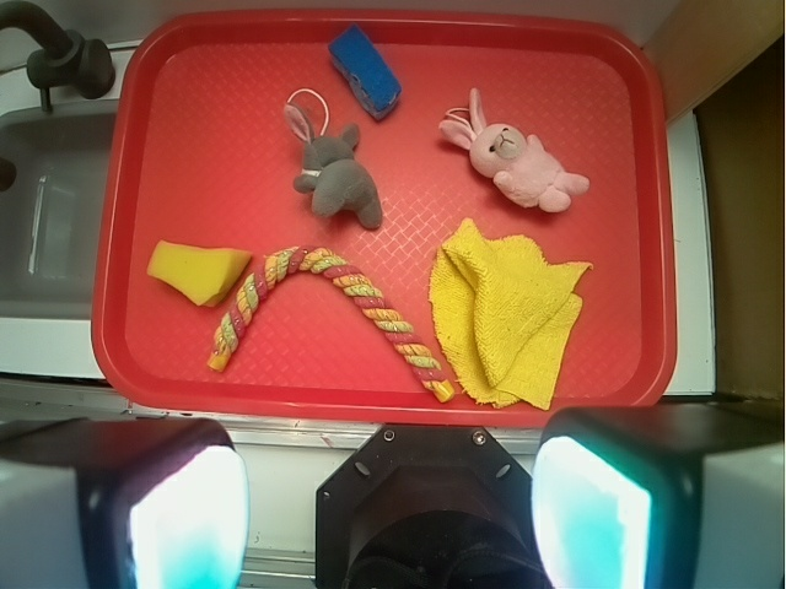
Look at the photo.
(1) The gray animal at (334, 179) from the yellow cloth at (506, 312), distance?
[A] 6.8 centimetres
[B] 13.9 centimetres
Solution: [B] 13.9 centimetres
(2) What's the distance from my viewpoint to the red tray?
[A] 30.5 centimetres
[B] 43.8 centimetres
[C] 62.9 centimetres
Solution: [A] 30.5 centimetres
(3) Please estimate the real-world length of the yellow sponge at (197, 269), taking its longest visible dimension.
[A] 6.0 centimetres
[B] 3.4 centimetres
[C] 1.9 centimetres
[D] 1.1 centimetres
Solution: [A] 6.0 centimetres
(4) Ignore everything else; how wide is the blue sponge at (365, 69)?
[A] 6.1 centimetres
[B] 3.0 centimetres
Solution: [B] 3.0 centimetres
